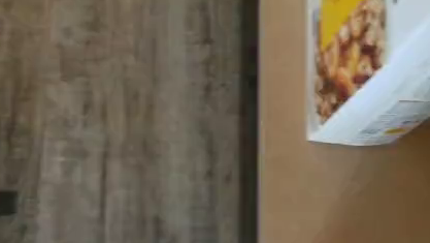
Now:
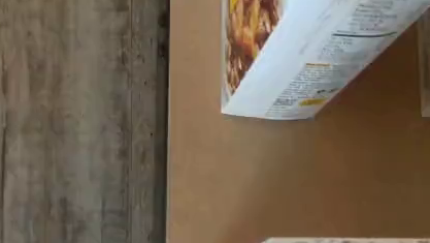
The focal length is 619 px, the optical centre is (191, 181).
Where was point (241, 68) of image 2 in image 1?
[335, 103]
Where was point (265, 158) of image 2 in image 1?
[349, 182]
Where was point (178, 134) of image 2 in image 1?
[269, 160]
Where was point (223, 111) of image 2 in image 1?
[309, 138]
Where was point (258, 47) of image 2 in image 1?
[356, 86]
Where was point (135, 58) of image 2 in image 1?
[220, 86]
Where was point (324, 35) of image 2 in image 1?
[421, 78]
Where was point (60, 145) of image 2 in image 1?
[153, 167]
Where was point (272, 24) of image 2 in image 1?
[374, 68]
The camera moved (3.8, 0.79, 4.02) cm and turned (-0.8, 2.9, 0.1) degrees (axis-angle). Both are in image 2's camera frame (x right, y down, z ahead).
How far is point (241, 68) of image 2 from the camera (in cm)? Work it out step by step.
Same point in image 1: (335, 103)
Lens distortion: small
Corrected for the turn = (335, 103) rotated by (0.8, -2.9, -0.1) degrees = (302, 95)
Disparity in x = 302 − 241 = 61 px
Pixels from centre = 302 − 191 = 111 px
Depth = (focal length × move right − pixels from centre × move ahead) ÷ disparity = (619 × 3.8 − 111 × 4.02) ÷ 61 = (2352.2 − 446.22) ÷ 61 = 1905.98 ÷ 61 = 31.2 cm
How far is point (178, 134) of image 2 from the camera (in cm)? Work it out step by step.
Same point in image 1: (269, 160)
Lens distortion: small
Corrected for the turn = (269, 160) rotated by (0.8, -2.9, -0.1) degrees = (237, 151)
Disparity in x = 237 − 178 = 59 px
Pixels from centre = 237 − 191 = 46 px
Depth = (focal length × move right − pixels from centre × move ahead) ÷ disparity = (619 × 3.8 − 46 × 4.02) ÷ 59 = (2352.2 − 184.92) ÷ 59 = 2167.28 ÷ 59 = 36.7 cm
